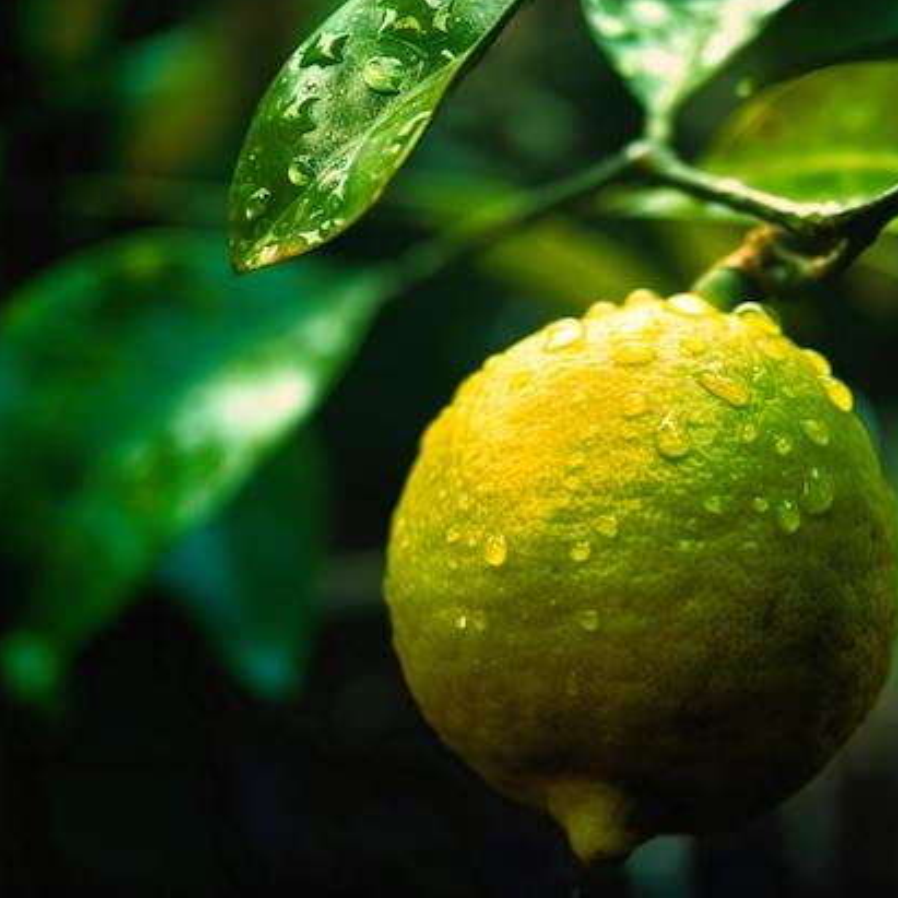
the lemon at [647, 571] distance to camera (meters): 0.244
width of the lemon at [647, 571] in scene (meters): 0.070
